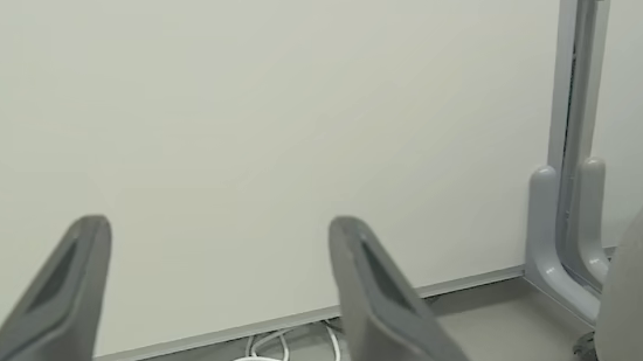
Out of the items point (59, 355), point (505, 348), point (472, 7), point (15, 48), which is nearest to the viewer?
point (59, 355)

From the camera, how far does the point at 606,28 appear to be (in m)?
0.834

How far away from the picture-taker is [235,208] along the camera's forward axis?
771 mm

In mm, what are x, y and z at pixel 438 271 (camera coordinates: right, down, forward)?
(178, 141, 910)

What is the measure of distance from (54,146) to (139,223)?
0.150 metres

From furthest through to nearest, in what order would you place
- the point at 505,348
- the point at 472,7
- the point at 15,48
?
the point at 505,348 → the point at 472,7 → the point at 15,48

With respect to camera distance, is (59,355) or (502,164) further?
(502,164)

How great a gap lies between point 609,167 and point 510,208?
16.6 cm

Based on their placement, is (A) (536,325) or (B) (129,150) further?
(A) (536,325)

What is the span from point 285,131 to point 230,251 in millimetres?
187

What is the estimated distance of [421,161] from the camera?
2.719ft

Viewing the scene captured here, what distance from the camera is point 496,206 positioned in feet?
2.939

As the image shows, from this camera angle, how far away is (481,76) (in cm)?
80.8

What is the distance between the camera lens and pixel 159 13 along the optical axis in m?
0.651

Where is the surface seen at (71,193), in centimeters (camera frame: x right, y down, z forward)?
(-31.8, 1.6, 69.5)

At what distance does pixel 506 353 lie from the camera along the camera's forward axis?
34.60 inches

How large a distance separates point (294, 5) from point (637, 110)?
545 millimetres

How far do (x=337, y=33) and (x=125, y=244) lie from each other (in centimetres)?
38.9

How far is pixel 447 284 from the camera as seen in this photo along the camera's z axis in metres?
0.924

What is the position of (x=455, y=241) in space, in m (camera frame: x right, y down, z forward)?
(0.199, 0.092, 0.897)

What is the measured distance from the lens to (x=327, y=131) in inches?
30.33

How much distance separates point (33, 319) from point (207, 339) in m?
0.803
